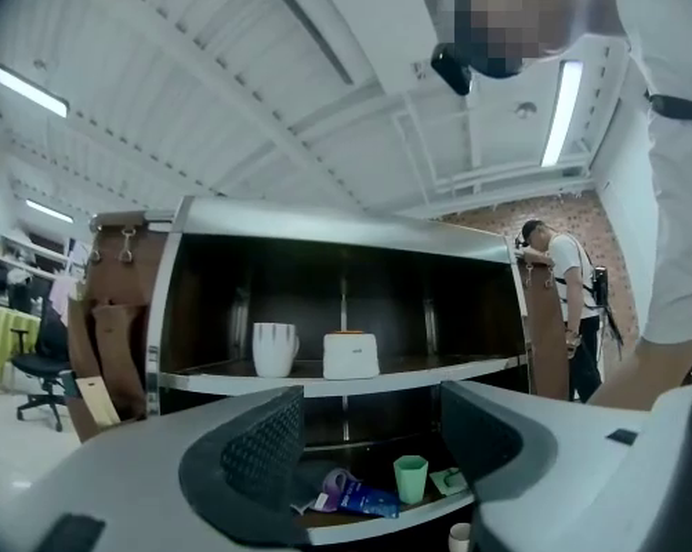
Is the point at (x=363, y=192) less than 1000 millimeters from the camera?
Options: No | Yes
No
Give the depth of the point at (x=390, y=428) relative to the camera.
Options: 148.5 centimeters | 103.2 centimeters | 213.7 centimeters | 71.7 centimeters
71.7 centimeters
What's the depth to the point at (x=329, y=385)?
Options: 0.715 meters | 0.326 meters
0.326 meters
